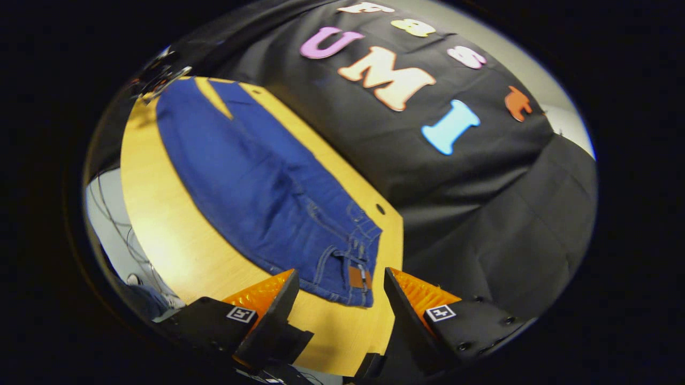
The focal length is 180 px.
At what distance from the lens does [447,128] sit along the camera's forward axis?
521 mm

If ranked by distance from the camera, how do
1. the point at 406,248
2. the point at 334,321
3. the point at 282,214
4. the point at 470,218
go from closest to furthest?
the point at 334,321 < the point at 282,214 < the point at 470,218 < the point at 406,248

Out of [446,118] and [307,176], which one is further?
[446,118]

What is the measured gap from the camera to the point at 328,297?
209 mm

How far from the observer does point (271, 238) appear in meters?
0.23

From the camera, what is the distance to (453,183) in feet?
1.98

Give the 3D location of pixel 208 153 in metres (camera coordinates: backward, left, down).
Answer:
(-0.222, 0.237, -0.085)

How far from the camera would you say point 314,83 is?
610 mm

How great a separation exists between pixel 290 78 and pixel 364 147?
0.54 m

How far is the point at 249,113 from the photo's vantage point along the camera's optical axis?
1.311 feet

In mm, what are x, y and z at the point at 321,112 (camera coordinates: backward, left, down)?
(-653, 92, -412)

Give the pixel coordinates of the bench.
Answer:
[160, 235]

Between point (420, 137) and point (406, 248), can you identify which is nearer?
point (420, 137)

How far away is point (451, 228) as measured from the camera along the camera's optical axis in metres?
0.68

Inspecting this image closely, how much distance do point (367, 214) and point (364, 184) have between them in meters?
0.20

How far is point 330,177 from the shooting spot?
470 millimetres

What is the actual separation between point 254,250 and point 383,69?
2.538 ft

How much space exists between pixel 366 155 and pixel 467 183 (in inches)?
18.08
